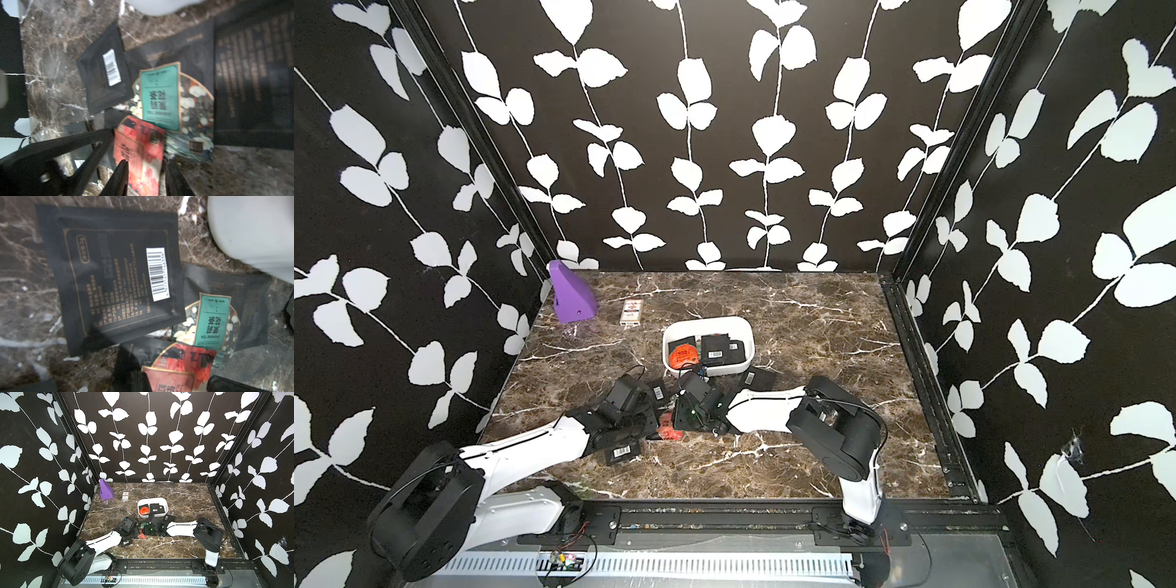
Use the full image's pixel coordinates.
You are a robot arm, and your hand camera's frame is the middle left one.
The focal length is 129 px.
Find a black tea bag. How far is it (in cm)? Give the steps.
Pixel: (114, 274)
Endpoints: (55, 280), (178, 251)
Span in pixels = √((178 − 55)² + (280 − 251)²) = 126 px
Actual span ≈ 8.7 cm
Distance from the camera = focal length × actual span ÷ span in pixels = 129 × 8.7 ÷ 126 = 8.9 cm
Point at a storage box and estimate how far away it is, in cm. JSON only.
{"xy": [266, 234], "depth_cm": 7.9}
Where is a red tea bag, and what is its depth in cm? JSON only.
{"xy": [175, 384], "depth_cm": 10.1}
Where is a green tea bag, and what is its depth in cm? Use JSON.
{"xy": [211, 321], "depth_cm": 11.5}
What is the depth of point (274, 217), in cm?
7.0
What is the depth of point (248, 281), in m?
0.131
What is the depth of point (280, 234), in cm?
7.4
